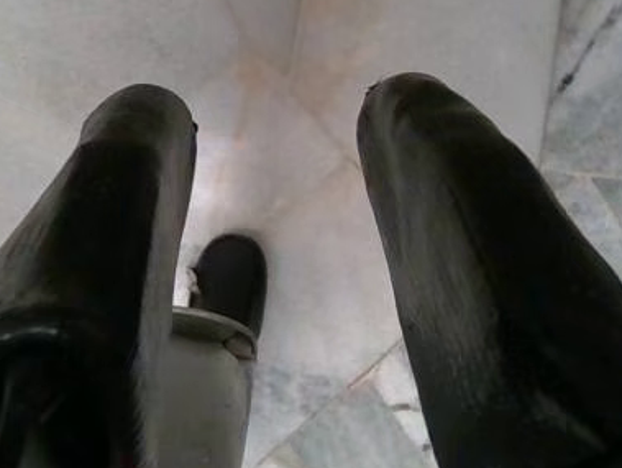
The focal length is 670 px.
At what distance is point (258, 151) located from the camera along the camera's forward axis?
638 mm

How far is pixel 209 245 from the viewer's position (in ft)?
2.096

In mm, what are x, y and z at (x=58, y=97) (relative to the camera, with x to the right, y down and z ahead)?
(-250, -134, 612)

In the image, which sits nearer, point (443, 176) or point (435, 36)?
point (443, 176)

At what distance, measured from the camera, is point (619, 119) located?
2.233 ft

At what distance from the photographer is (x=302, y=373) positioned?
26.14 inches

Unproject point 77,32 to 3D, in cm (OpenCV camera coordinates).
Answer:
(-23.0, -19.8, 60.7)

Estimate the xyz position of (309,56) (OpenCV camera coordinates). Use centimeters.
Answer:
(-0.3, -17.5, 63.3)

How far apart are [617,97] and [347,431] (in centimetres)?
43.1

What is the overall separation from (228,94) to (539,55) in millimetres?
314

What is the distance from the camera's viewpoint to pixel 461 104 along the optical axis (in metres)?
0.087

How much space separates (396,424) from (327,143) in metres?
0.287

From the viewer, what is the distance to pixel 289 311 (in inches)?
25.83

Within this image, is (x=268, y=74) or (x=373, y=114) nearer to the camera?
(x=373, y=114)

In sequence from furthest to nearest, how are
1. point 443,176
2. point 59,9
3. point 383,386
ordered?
point 383,386
point 59,9
point 443,176

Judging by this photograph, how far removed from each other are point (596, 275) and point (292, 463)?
2.100 feet

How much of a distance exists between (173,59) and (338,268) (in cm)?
26.3

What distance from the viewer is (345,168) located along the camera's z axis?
0.647m

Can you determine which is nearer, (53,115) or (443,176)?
(443,176)

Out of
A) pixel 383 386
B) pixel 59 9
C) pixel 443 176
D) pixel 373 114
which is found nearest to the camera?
pixel 443 176

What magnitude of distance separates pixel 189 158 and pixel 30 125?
1.933 feet

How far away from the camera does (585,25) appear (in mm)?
666

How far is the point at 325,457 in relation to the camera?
0.675m
